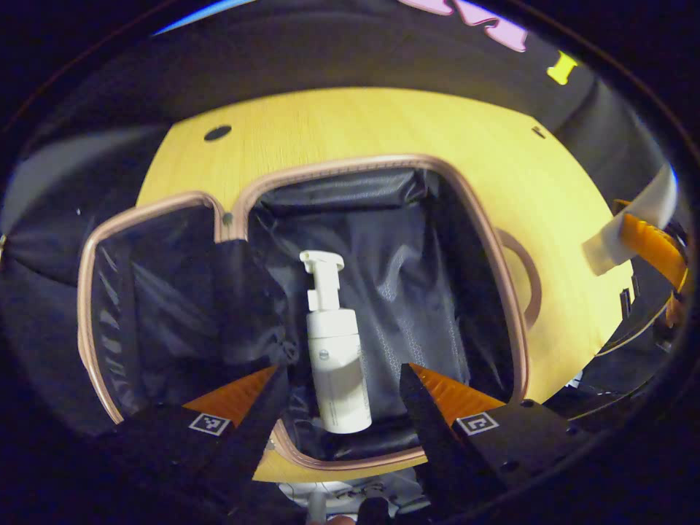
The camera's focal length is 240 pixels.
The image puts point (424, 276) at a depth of 9.2 in.
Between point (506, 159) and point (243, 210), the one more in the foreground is point (243, 210).
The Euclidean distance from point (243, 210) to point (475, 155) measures 15.0 in.
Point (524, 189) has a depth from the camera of 12.6 in.
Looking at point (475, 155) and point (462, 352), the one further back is point (475, 155).
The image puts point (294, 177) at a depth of 7.8 in.
